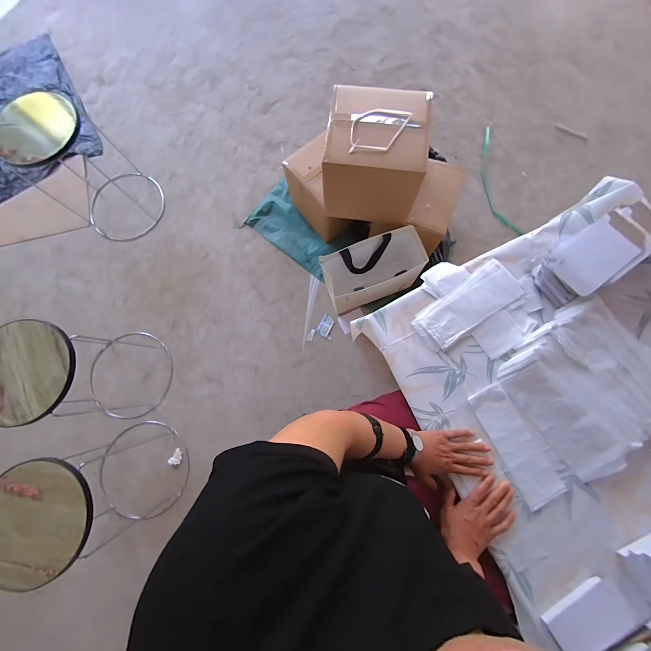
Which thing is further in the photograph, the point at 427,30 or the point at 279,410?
the point at 427,30

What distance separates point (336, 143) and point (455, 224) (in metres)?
0.814

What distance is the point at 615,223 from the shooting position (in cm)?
61.5

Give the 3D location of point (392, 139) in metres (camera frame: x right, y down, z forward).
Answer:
(0.182, -0.508, 0.763)

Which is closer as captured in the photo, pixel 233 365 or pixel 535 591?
pixel 535 591

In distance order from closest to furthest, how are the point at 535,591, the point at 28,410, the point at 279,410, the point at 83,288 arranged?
the point at 535,591, the point at 28,410, the point at 279,410, the point at 83,288

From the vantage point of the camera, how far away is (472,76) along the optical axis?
1481 millimetres

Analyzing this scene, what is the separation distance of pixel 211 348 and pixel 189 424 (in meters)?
0.327

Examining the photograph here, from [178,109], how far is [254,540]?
1.965m

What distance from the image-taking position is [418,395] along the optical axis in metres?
0.637

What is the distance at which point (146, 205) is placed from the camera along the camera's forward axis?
1.339m

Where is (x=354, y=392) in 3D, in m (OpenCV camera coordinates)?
(0.121, 0.282, 1.175)

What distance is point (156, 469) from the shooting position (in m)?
1.142

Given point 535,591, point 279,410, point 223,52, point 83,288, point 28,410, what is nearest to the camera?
point 535,591

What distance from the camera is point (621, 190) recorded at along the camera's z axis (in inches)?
29.23

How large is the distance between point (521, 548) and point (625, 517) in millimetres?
233

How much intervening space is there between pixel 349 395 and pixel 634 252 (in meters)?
0.913

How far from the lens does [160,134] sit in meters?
1.441

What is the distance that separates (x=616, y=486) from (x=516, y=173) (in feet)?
4.610

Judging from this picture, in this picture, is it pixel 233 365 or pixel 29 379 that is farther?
pixel 233 365

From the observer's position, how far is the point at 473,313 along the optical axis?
25.88 inches

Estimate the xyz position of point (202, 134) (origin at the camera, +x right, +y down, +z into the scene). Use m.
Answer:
(-0.628, -0.968, 1.421)

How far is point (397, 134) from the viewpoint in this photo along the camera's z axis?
767mm
